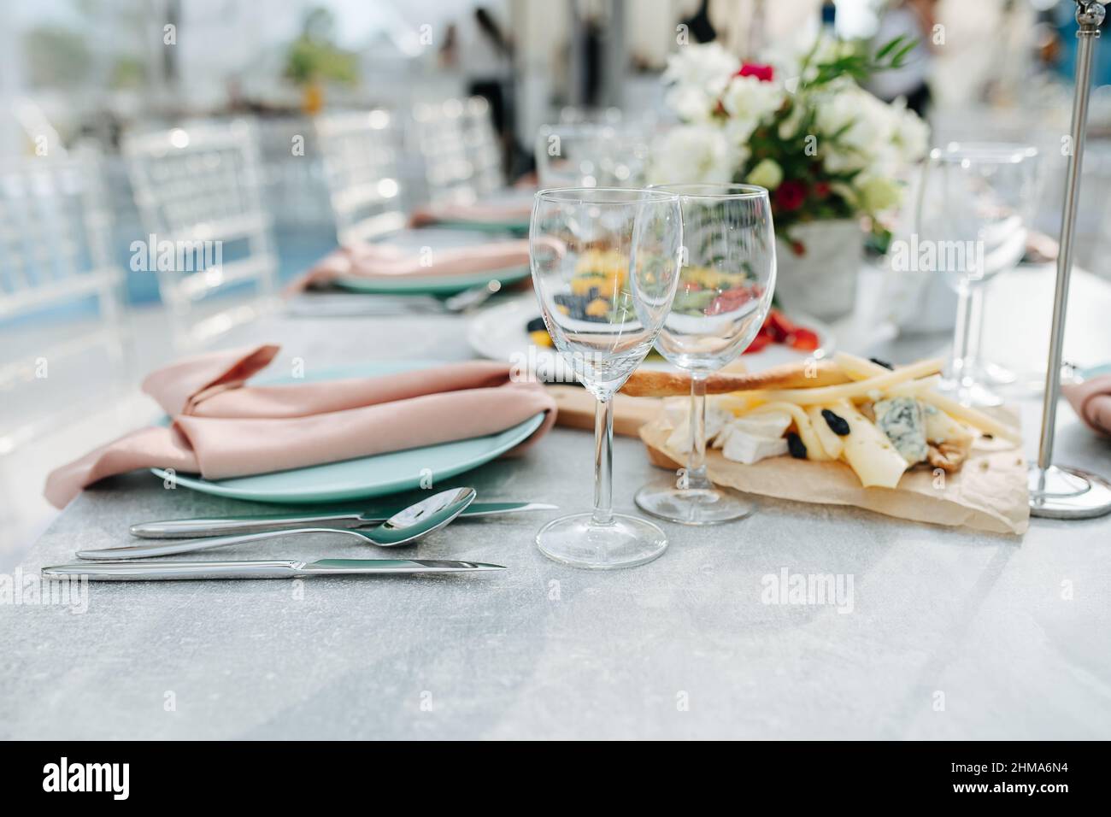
farther object (the dinner knife at (259, 569) | the pink folded napkin at (302, 417)): the pink folded napkin
the empty glass in background at (602, 335) depth: 694 millimetres
the spoon at (380, 535) distance to camera: 736 millimetres
farther from lens, the spot at pixel (614, 572) or the spot at pixel (179, 394): the spot at pixel (179, 394)
the pink folded napkin at (302, 417) / the spot at pixel (211, 494) distance: 82 millimetres
the spot at pixel (304, 453) camera depth: 814 millimetres
